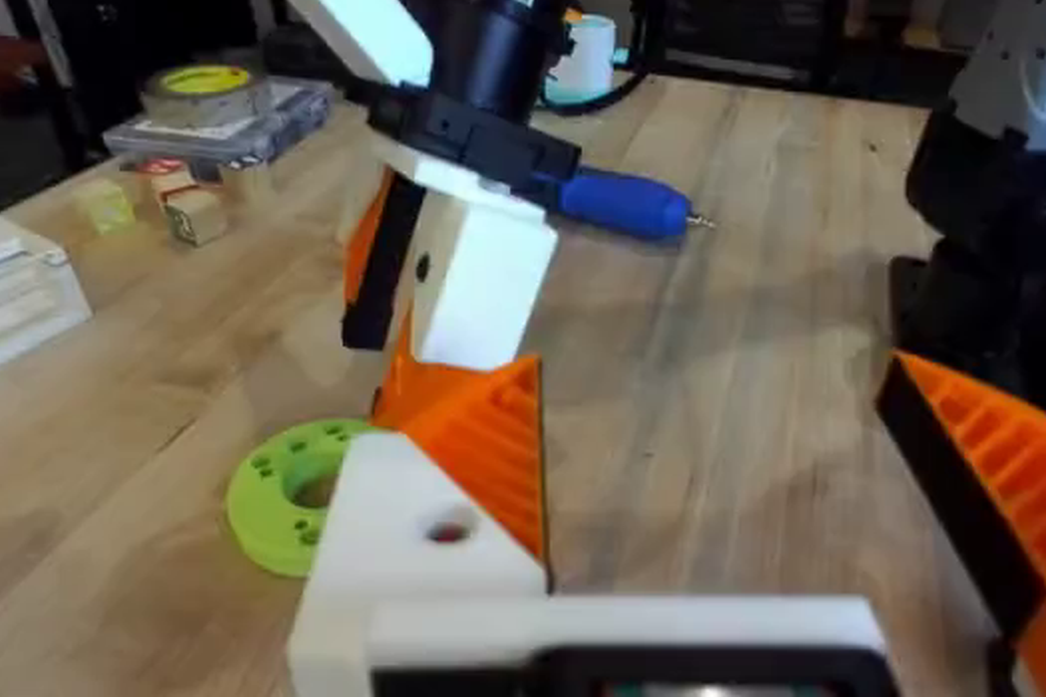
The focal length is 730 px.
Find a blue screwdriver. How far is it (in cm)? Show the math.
Position in the image: (632, 206)
Endpoints: (629, 234), (643, 178)
Span in the image = √((643 - 629)² + (234 - 178)²) = 58 px
True span ≈ 4.4 cm
Distance = focal length × true span / span in the image = 730 × 4.4 / 58 = 55.4 cm
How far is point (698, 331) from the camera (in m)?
0.488
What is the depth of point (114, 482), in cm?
37.1
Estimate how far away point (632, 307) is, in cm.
50.8
